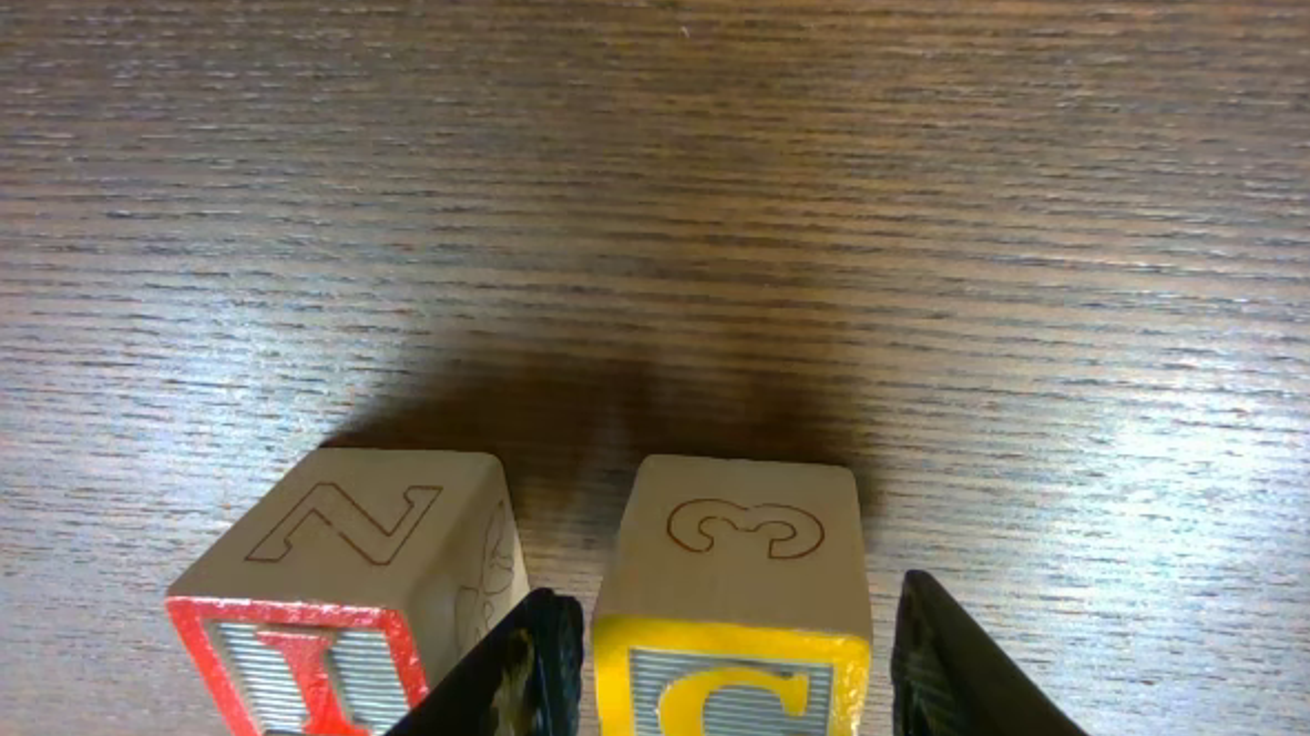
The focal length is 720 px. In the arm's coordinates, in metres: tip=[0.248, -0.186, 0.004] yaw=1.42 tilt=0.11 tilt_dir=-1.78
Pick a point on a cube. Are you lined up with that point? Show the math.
Cube: at (362, 577)
Going straight down, the gripper lands at: (704, 625)
Error right in the picture ~ -0.038 m
Error up in the picture ~ 0.013 m
Picture right, in the arm's axes = (cos(yaw), sin(yaw)) = (cos(1.42), sin(1.42)) = (0.150, 0.989)
Picture up, in the arm's axes = (-sin(yaw), cos(yaw)) = (-0.989, 0.150)
Move = error right * picture right + error up * picture up = -0.038 * (0.150, 0.989) + 0.013 * (-0.989, 0.150) = (-0.019, -0.036) m
Target = tip + move = (0.248, -0.186) + (-0.019, -0.036) = (0.229, -0.222) m
Length of the move = sqrt((-0.019)**2 + (-0.036)**2) = 0.041 m
Lined up (within 0.02 m)? 0.041 >= 0.02, so no
